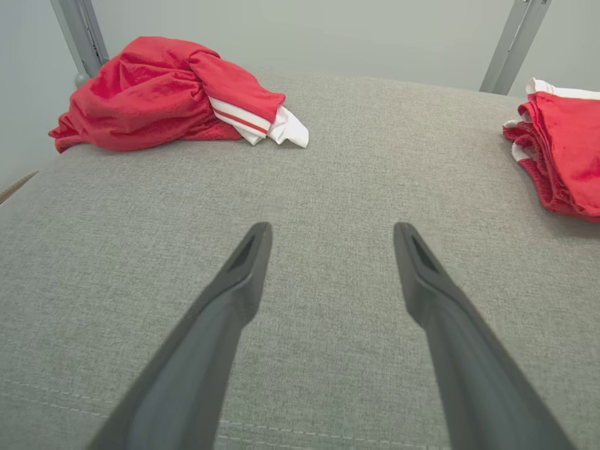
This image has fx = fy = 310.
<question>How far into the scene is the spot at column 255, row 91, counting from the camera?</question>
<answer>0.299 metres</answer>
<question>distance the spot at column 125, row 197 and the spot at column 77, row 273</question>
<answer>0.069 metres</answer>
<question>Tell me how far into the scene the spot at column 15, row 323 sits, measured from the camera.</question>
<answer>0.191 metres</answer>
